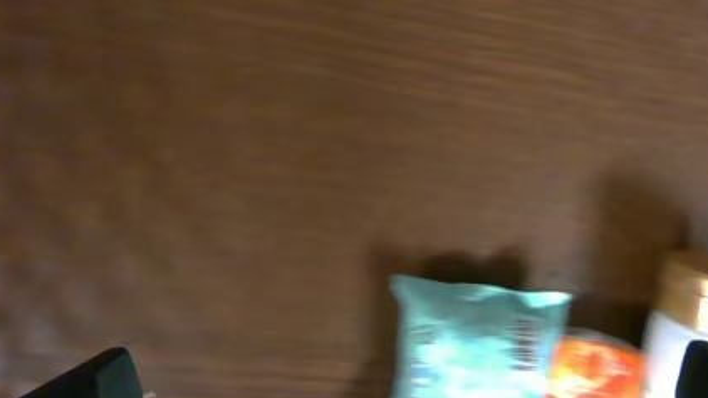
[request] hmm, the teal packet near (480, 331)... left of my hand or right?
[reply] Right
